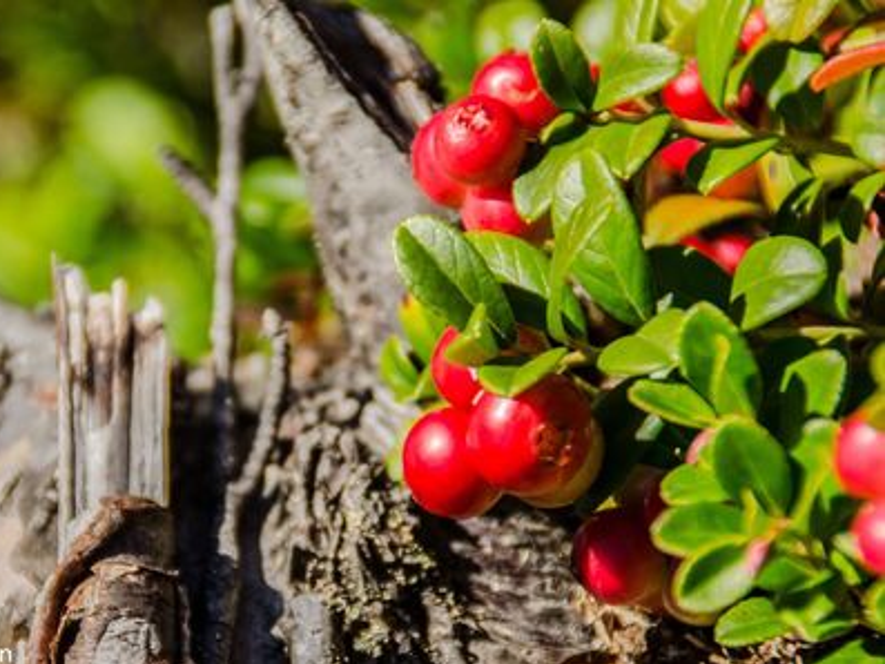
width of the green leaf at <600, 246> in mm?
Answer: 6 millimeters
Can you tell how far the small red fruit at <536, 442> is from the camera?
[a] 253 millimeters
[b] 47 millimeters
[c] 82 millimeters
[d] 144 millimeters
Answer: d
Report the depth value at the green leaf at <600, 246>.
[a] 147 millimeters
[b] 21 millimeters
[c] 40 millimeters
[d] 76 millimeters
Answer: a
